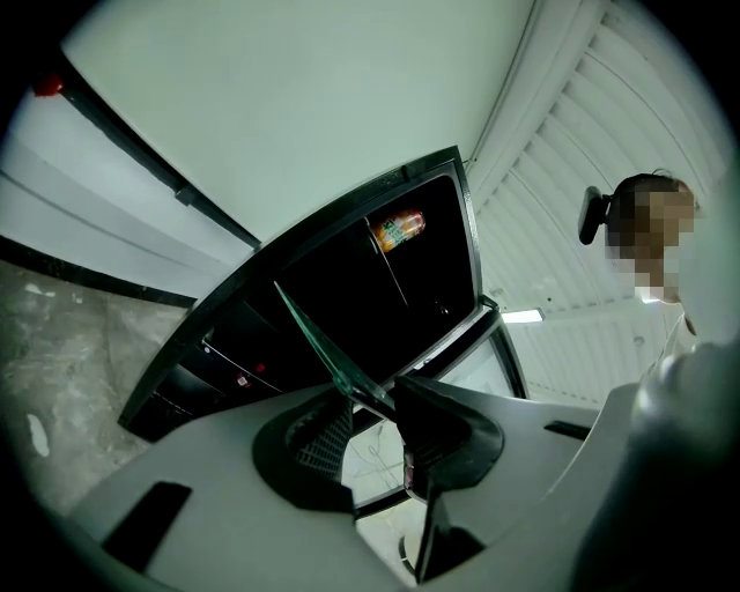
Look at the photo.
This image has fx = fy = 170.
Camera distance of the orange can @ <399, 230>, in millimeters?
Depth: 298 millimeters.

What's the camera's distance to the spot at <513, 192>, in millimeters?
The camera is 1491 millimeters from the spot at <513, 192>.

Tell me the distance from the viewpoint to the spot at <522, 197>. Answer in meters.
That's 1.438 meters.

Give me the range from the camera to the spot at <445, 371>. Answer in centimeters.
It's roughly 32.9 centimeters from the lens.

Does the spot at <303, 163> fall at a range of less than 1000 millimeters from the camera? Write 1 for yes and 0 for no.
1

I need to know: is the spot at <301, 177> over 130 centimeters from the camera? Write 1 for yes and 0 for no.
0

